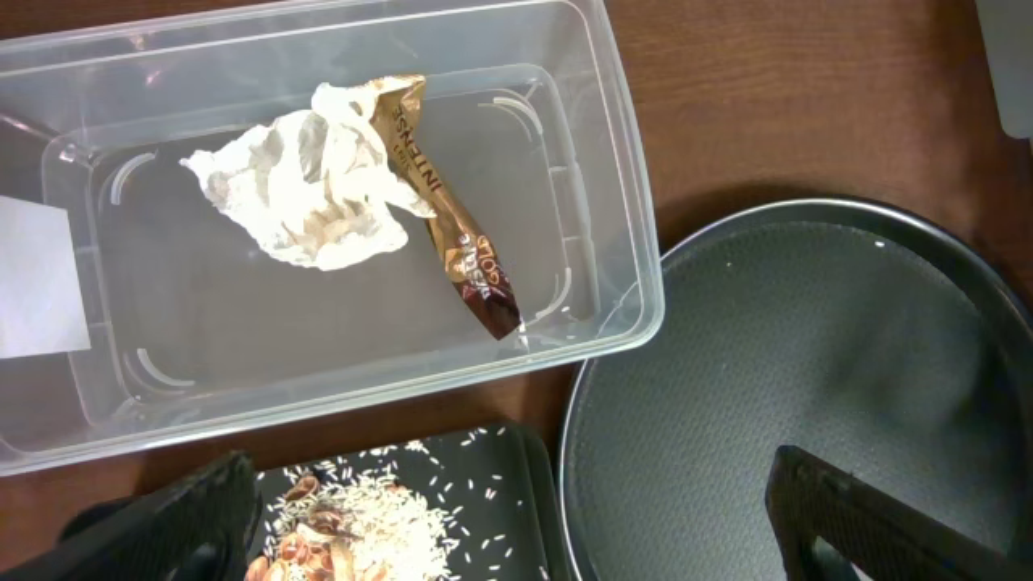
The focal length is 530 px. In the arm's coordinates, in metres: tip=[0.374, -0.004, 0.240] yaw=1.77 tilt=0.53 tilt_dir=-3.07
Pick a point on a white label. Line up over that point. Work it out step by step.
White label: at (41, 299)
Going straight down, the gripper lands at: (490, 385)
Gap right in the picture ≈ -0.234 m
Gap up in the picture ≈ 0.039 m
Picture right, in the arm's axes = (cos(yaw), sin(yaw)) = (cos(1.77), sin(1.77)) = (-0.198, 0.980)
Picture up, in the arm's axes = (-sin(yaw), cos(yaw)) = (-0.980, -0.198)
Move = gap right × picture right + gap up × picture up = -0.234 × (-0.198, 0.980) + 0.039 × (-0.980, -0.198) = (0.008, -0.237) m
Goal = tip + move = (0.374, -0.004) + (0.008, -0.237) = (0.382, -0.241) m
Distance to move = √(0.008² + (-0.237)²) = 0.237 m
Lined up before the move (within 0.02 m)? 0.237 ≥ 0.02, so no
